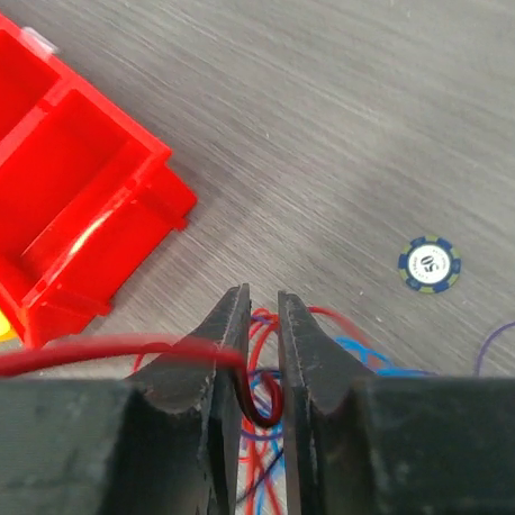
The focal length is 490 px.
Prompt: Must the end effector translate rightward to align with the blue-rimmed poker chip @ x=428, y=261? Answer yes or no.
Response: Yes.

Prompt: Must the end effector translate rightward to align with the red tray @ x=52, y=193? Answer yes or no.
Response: No.

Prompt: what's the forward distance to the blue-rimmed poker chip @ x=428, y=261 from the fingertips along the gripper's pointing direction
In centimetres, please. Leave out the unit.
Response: 11.9

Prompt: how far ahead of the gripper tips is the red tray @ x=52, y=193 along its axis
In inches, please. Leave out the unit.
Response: 8.5

